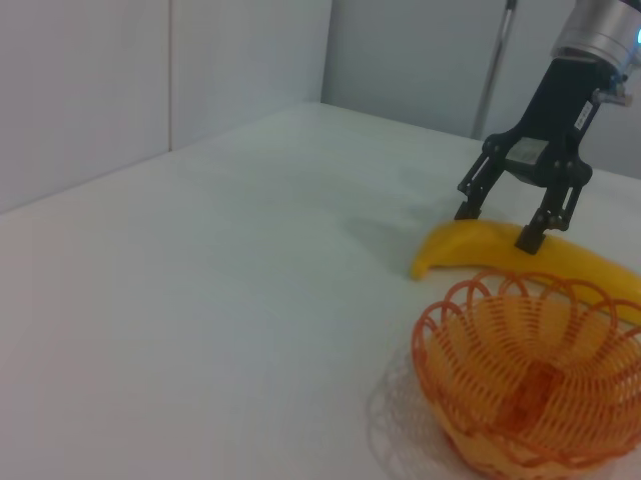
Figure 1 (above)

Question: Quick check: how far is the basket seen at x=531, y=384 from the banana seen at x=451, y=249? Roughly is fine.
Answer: 0.18 metres

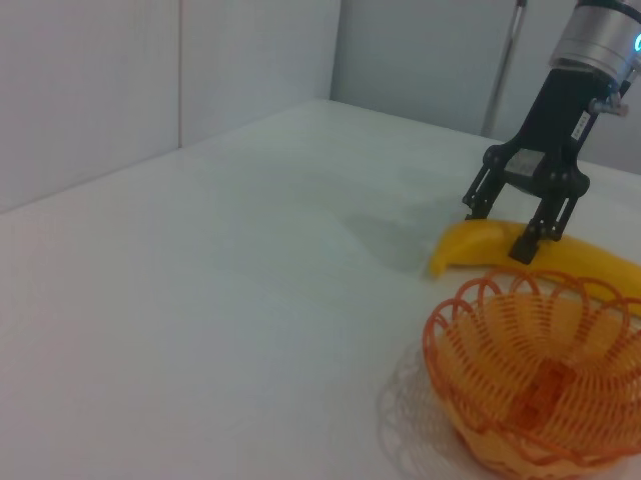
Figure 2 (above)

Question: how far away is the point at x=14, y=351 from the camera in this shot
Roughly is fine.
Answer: 0.37 metres

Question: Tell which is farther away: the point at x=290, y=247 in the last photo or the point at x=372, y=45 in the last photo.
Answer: The point at x=372, y=45 in the last photo

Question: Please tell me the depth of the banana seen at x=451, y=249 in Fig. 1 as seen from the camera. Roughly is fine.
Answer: 0.53 metres

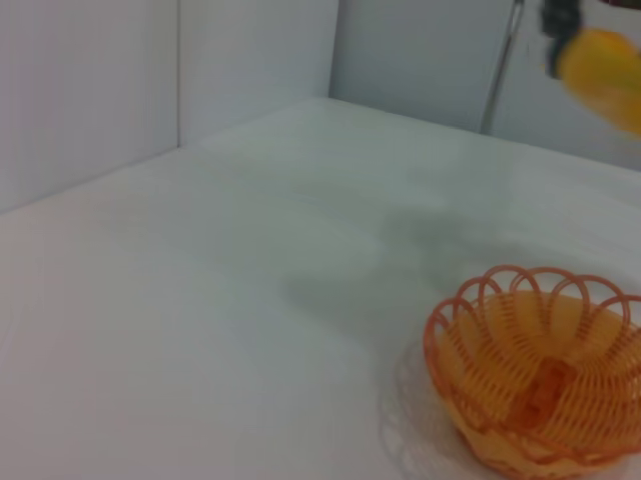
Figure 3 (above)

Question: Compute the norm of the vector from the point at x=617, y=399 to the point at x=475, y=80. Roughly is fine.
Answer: 0.68 metres

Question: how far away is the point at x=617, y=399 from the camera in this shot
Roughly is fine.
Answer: 0.35 metres

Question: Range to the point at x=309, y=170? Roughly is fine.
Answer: 0.71 metres

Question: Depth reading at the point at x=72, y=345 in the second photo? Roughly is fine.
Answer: 0.38 metres

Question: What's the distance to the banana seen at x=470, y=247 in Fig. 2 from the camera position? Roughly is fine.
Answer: 0.52 metres

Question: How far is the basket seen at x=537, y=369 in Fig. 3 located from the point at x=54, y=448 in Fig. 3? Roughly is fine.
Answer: 0.27 metres

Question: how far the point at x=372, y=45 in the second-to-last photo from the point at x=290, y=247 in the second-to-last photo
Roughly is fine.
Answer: 0.58 metres

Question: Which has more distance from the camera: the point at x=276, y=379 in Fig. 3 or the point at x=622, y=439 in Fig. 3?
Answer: The point at x=276, y=379 in Fig. 3

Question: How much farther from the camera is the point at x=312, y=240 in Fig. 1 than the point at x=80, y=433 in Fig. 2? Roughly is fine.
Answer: 0.24 metres

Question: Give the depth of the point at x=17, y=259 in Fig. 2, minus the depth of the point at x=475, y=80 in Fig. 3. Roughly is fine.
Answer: -0.47 metres

